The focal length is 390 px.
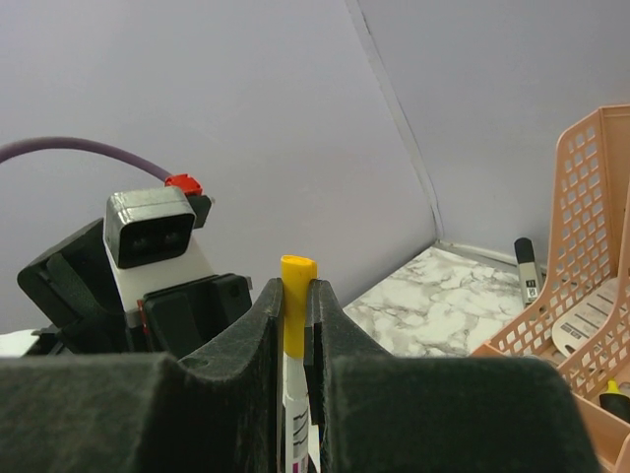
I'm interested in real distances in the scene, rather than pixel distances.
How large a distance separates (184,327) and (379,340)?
516mm

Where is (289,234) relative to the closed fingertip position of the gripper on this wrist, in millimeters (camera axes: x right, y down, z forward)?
(-46, -27, 610)

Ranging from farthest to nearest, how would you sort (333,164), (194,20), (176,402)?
(333,164), (194,20), (176,402)

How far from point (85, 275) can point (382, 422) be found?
27.9 centimetres

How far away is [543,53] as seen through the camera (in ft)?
1.611

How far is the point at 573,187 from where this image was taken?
0.467m

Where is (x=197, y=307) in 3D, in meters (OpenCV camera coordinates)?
(-0.071, 0.041, 0.230)

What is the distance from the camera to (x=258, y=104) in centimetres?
68.5

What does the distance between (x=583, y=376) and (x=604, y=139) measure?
0.284 metres

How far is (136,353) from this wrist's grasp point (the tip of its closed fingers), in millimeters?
132

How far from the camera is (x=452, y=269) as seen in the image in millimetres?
768

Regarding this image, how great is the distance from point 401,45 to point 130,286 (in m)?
0.658

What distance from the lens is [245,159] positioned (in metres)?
0.694

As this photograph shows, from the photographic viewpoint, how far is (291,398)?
16.1cm

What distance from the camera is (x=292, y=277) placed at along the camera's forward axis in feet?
0.463

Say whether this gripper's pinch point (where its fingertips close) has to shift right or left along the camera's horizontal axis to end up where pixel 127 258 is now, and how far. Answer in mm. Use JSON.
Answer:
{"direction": "left", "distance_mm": 98}

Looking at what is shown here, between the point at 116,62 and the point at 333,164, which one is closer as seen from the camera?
the point at 116,62

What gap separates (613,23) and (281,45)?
480 mm

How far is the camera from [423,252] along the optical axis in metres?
0.865

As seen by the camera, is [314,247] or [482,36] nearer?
[482,36]

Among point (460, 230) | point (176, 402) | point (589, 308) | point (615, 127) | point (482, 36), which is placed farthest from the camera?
point (460, 230)

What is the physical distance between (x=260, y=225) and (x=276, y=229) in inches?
1.28

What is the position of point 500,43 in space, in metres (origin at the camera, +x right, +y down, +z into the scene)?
(0.256, -0.270, 0.533)

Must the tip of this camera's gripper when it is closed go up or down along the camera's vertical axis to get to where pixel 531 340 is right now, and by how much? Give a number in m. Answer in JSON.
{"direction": "down", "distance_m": 0.114}

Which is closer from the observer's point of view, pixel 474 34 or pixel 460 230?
pixel 474 34

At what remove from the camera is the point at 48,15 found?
53.8 cm

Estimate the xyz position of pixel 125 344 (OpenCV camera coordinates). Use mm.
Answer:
(-139, 77, 279)
